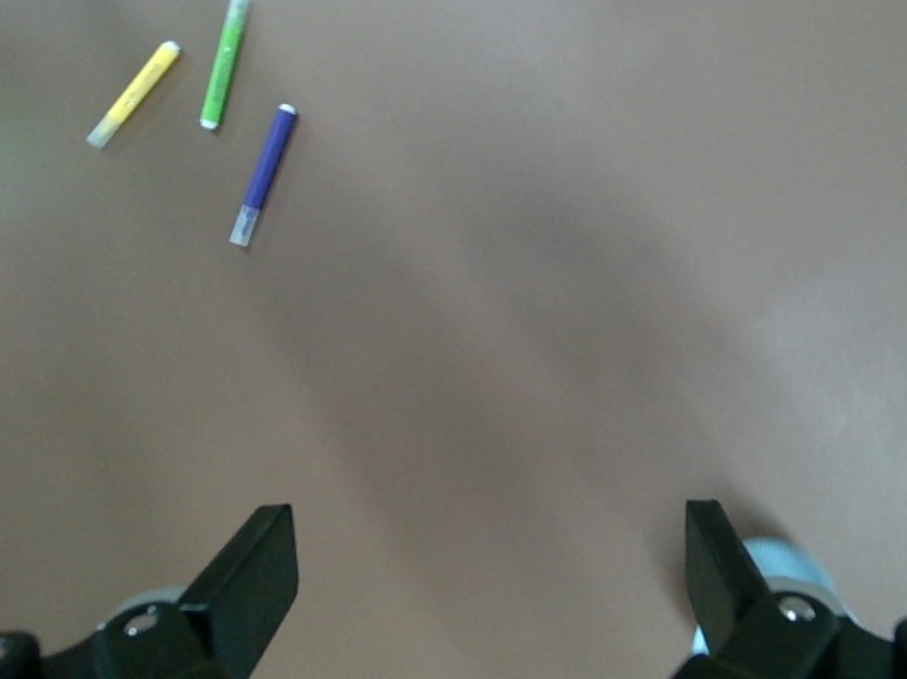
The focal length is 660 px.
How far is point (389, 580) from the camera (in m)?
0.51
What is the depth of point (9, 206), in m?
0.69
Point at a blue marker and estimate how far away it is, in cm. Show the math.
Position in the image: (284, 115)
Edges: (237, 243), (290, 106)
Size in pixels = √((290 - 237)² + (243 - 106)²) = 147 px
Real size ≈ 13.1 cm
Depth = focal length × real size / size in pixels = 660 × 13.1 / 147 = 58.8 cm
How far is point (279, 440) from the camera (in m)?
0.56
